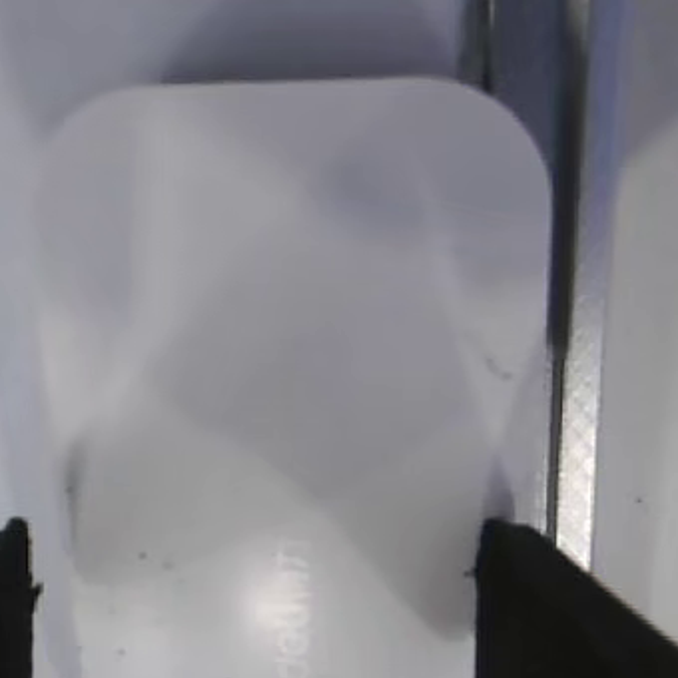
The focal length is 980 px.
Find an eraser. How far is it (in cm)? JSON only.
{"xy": [296, 445], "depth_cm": 12.4}
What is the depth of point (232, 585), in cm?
13.2
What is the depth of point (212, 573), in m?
0.131
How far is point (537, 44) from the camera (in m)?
0.132
